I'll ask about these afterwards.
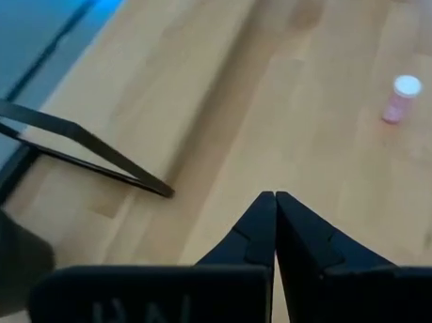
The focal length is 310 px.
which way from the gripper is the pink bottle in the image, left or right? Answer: Right.
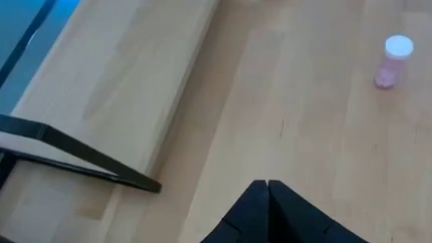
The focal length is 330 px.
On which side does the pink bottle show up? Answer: Right.
